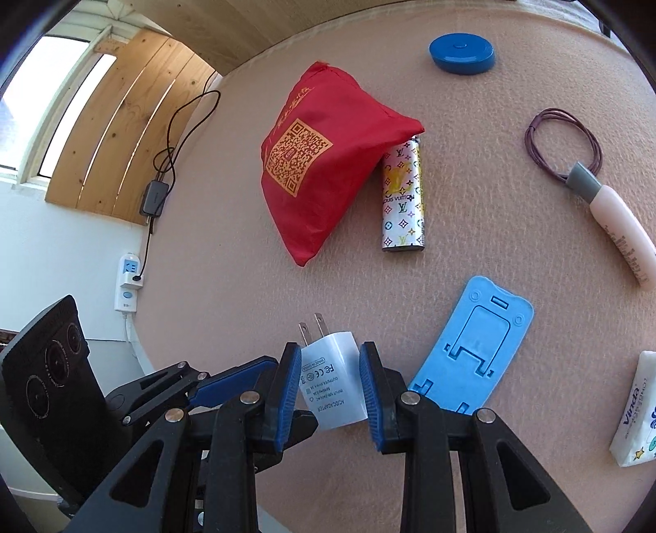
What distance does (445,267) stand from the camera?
0.380 feet

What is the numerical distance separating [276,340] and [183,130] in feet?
1.767

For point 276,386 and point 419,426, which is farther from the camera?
point 276,386

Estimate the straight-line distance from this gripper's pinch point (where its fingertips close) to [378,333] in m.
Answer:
0.027

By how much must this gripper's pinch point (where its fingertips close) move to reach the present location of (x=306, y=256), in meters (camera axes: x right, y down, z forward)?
(-0.014, -0.053, 0.014)

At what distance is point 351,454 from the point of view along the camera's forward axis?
5.09 inches

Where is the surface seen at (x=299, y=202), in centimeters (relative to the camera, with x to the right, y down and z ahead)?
(-1.6, -4.3, 12.6)

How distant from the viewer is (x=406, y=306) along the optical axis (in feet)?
0.411

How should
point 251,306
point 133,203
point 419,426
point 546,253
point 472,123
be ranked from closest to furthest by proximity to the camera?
point 419,426 → point 546,253 → point 472,123 → point 251,306 → point 133,203

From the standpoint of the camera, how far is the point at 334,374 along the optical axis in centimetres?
11.6

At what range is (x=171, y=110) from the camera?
382mm

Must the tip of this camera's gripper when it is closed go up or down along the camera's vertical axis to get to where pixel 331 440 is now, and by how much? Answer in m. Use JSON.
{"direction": "down", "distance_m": 0.062}

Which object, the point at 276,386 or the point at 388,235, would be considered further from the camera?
the point at 388,235

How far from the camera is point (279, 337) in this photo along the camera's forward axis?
6.79 inches

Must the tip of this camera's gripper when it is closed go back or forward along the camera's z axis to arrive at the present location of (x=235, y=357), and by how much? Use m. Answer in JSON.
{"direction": "forward", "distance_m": 0.071}

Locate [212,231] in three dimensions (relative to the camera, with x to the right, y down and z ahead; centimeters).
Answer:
(-12.5, -5.7, 24.7)

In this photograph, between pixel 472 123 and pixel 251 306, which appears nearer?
pixel 472 123

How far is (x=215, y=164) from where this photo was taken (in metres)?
0.276

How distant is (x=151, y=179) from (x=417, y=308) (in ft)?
1.850

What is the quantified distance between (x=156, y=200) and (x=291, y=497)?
48.9cm

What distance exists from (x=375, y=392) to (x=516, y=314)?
0.071m

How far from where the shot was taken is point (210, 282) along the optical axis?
9.28 inches

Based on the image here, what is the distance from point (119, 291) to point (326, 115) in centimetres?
52.0

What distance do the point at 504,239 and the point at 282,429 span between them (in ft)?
0.405

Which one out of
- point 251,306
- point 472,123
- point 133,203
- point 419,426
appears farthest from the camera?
point 133,203

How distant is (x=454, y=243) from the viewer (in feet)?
0.374

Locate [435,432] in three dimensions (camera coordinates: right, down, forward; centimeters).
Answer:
(3.1, 4.3, 6.0)
